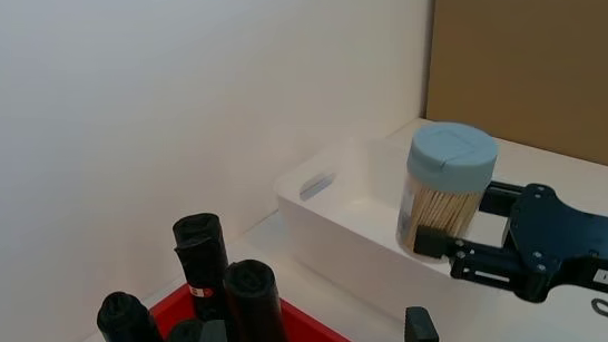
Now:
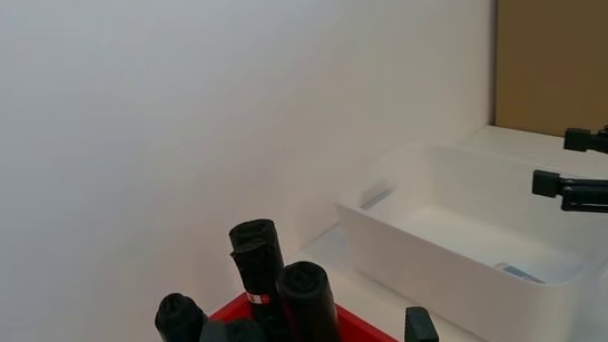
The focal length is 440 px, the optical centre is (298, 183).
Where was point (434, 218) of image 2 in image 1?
[368, 209]
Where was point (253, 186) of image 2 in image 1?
[194, 175]
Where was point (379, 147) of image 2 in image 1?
[318, 137]
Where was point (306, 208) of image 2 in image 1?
[246, 197]
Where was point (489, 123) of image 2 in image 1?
[420, 115]
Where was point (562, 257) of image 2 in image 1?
hidden
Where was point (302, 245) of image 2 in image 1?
[240, 233]
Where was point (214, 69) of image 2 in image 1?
[158, 55]
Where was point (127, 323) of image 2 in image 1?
[58, 317]
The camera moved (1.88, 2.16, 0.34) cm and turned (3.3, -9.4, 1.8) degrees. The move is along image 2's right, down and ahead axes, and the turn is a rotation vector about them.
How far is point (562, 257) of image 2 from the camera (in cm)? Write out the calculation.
In image 1: hidden, so can't triangulate
Depth by eye: about 53.0 cm
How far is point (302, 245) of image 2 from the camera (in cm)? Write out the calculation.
In image 1: (240, 233)
Lens distortion: small
Without the rotation = (240, 233) rotated by (-3.3, 9.4, -1.8) degrees = (314, 259)
Disparity in y = 259 - 245 = 14 px
Pixels from centre = 259 - 183 = 76 px
Depth = (focal length * move down - pixels from centre * move ahead) / disparity = (440 * 2.16 - 76 * 0.34) / 14 = (950.4 - 25.84) / 14 = 924.56 / 14 = 66.0 cm
